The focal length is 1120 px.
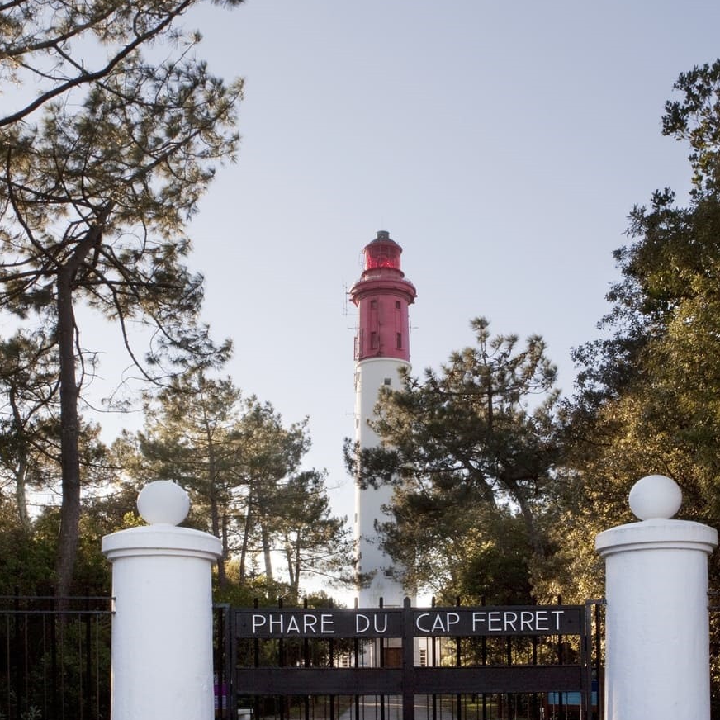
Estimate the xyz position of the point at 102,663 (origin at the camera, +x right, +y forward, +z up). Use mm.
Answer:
(-3243, 14196, -3830)

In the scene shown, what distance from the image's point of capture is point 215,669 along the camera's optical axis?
22.0 ft

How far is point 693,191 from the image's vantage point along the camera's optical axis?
12.4 meters

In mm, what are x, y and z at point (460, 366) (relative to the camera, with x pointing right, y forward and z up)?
(2096, 23348, -130)

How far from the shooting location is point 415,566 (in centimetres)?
2514

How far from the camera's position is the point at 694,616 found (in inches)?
243

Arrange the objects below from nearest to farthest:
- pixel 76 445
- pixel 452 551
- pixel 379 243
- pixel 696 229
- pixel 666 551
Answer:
1. pixel 666 551
2. pixel 696 229
3. pixel 76 445
4. pixel 452 551
5. pixel 379 243

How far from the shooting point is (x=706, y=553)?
636 cm

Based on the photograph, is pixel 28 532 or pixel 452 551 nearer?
pixel 28 532

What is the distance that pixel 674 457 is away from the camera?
1219 centimetres

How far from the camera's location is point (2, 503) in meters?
15.7

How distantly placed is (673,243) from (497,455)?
10.2 meters

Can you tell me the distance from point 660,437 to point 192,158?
7559 mm

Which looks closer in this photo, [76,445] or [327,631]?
[327,631]

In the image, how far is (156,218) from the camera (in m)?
15.6

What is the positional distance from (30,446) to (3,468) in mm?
591

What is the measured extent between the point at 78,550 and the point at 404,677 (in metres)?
10.3

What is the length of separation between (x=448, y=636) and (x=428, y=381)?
17.0 meters

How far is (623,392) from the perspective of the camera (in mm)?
16785

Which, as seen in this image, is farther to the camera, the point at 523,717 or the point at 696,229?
the point at 523,717

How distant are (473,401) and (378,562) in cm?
734

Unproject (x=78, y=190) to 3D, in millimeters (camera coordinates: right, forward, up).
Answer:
(-3704, 14966, 2235)

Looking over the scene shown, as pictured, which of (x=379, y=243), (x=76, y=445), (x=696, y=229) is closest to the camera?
(x=696, y=229)
